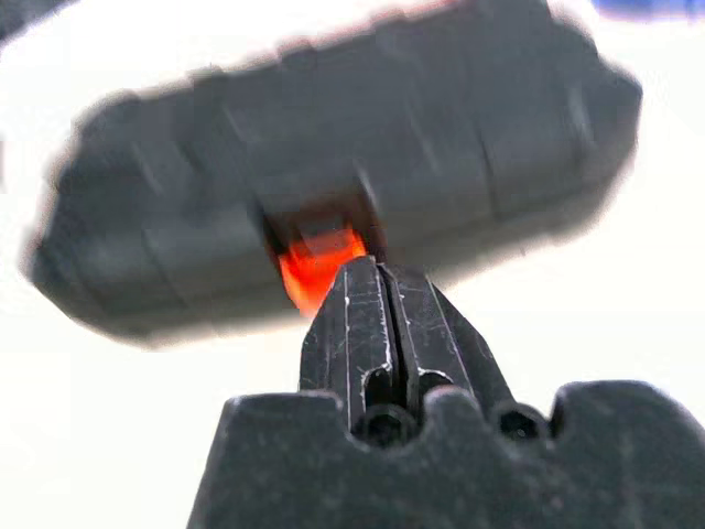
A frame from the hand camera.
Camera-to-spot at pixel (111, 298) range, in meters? ~0.160 m
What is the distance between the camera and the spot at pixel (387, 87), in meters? ~0.152 m
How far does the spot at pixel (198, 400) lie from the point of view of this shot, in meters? ~0.176 m
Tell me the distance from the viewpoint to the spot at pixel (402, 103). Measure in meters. ~0.144 m
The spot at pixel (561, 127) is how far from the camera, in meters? ~0.126 m
